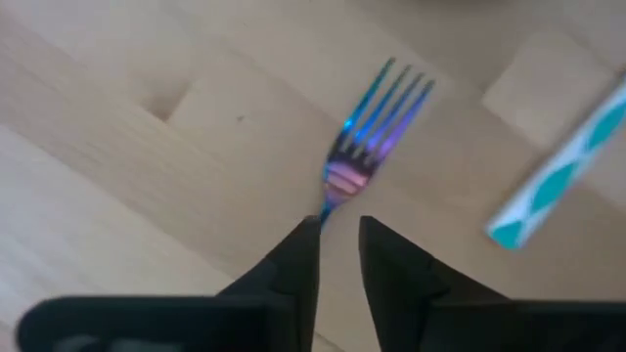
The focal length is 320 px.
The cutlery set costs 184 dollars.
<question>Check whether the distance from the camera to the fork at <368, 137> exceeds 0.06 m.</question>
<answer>yep</answer>
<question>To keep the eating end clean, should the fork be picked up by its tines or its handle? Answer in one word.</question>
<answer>Handle</answer>
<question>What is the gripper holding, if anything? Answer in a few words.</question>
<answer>Nothing; its jaws look open</answer>
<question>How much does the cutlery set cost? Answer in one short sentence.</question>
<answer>The cutlery set costs 184 dollars.</answer>
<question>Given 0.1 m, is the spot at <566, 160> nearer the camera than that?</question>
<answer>nope</answer>
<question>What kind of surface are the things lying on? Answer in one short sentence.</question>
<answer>They are lying on a light wooden surface.</answer>
